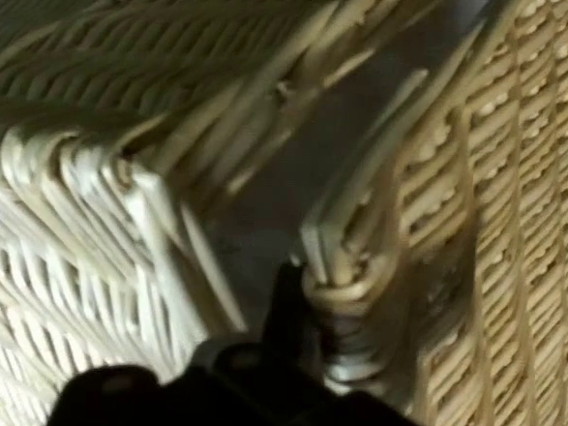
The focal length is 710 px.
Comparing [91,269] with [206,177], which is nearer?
[206,177]

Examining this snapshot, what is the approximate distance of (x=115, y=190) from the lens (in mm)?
187

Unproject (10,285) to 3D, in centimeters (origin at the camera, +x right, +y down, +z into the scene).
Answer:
(-10.9, 2.9, 30.1)

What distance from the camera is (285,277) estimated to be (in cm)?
14.7

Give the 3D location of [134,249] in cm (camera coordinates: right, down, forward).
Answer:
(-4.2, 1.0, 21.0)

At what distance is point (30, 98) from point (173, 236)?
0.374 ft

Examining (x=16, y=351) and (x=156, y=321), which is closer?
(x=156, y=321)

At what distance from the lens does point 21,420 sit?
469mm

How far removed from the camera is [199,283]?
0.193 metres

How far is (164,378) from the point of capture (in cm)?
24.1

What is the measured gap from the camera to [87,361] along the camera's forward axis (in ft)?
0.984

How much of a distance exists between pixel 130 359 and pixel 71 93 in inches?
3.78

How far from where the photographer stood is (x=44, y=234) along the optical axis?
0.246 m

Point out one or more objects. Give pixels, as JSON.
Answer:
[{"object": "wicker lid", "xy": [538, 153]}, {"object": "laundry basket", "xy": [200, 56]}]

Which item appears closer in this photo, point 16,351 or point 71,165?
point 71,165

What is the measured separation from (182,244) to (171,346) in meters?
0.051

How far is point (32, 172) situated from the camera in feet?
0.717

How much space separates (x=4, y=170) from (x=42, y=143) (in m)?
0.024
